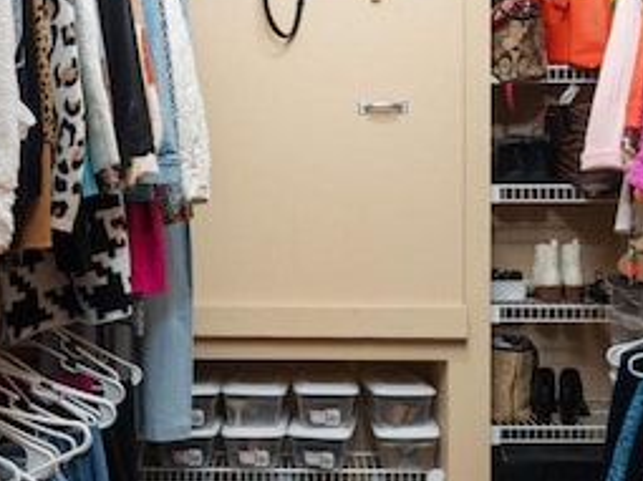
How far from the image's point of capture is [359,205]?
2.12 metres

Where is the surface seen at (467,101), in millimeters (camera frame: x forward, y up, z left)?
(2110, 376, -392)

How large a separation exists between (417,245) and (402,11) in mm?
632

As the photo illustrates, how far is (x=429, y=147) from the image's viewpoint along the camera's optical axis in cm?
211

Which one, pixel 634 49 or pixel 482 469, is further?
pixel 482 469

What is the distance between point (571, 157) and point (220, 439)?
4.23 ft

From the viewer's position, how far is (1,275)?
126cm

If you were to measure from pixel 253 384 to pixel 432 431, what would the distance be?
52 centimetres

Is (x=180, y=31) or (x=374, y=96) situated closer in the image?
(x=180, y=31)

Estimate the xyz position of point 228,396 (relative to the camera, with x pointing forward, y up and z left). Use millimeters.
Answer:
(2230, -445, 269)

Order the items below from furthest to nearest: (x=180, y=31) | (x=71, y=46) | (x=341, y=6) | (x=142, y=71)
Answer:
(x=341, y=6) → (x=180, y=31) → (x=142, y=71) → (x=71, y=46)

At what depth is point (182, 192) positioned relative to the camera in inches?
56.2

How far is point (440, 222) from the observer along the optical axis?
212cm

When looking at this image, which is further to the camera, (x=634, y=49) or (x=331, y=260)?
(x=331, y=260)

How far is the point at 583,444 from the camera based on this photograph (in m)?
2.29

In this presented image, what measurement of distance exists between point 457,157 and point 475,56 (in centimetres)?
27

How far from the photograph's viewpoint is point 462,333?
2.12 meters

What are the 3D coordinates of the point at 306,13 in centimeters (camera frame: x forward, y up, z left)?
(207, 61, 4)

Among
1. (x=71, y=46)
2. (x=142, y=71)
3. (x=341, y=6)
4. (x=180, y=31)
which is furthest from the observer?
(x=341, y=6)

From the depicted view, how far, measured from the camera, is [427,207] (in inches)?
83.5

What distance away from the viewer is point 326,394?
2207 millimetres

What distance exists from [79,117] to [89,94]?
0.05 metres

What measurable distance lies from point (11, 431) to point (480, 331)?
4.35 feet
